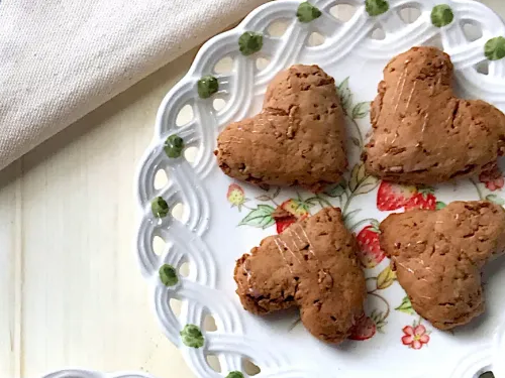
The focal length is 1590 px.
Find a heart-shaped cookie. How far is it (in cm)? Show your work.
Location: (431, 125)
Endpoints: (379, 93), (494, 161)
Size in pixels = sqrt((494 - 379)**2 + (161 - 93)**2) = 134 px
Real size ~ 5.3 cm
Distance from the camera = focal length * real size / size in pixels = 1590 * 5.3 / 134 = 62.9 cm
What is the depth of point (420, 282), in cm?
62.9
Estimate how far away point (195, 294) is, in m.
0.640
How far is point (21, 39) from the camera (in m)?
0.667
